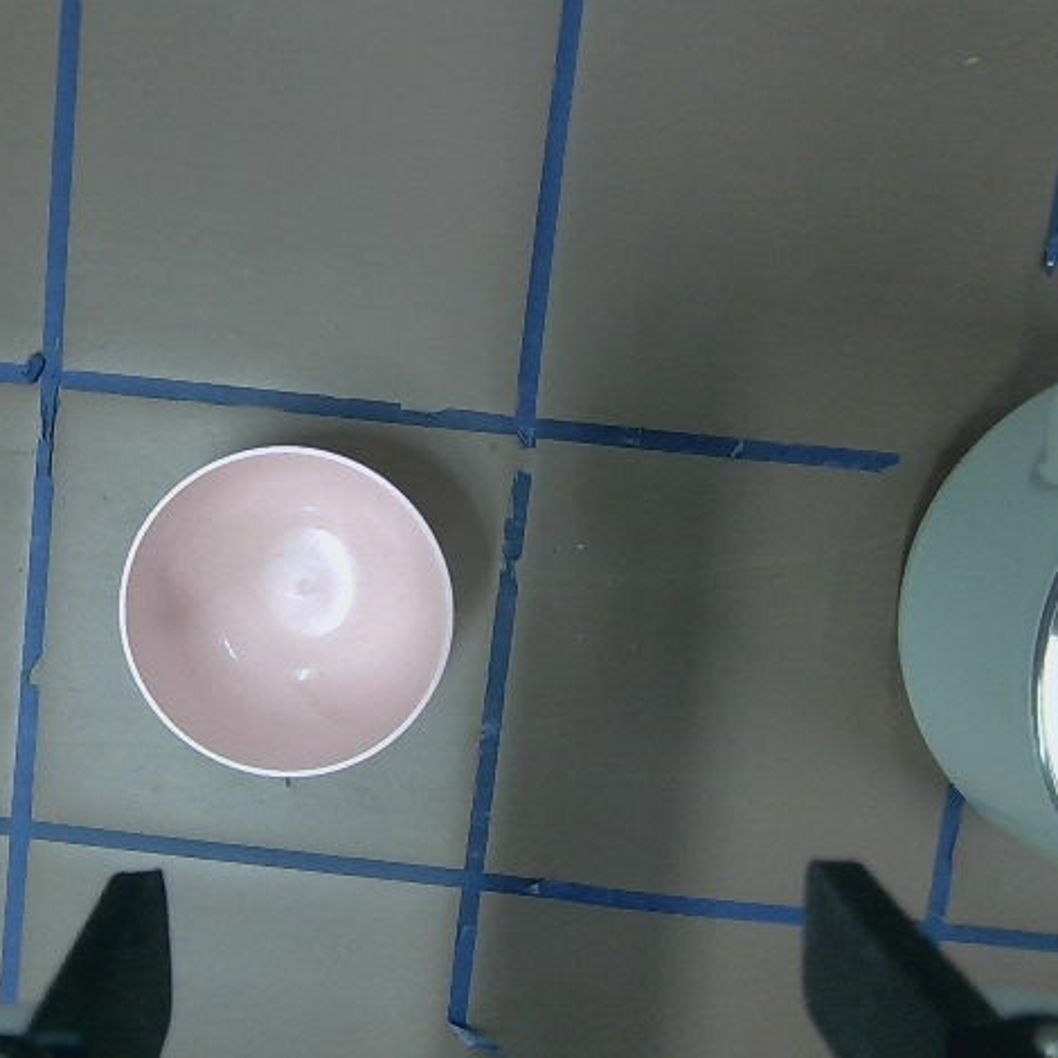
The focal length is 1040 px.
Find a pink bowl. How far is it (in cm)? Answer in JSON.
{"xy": [284, 606], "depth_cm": 52.1}
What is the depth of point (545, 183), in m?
0.50
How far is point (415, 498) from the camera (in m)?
0.52
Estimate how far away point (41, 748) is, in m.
0.54
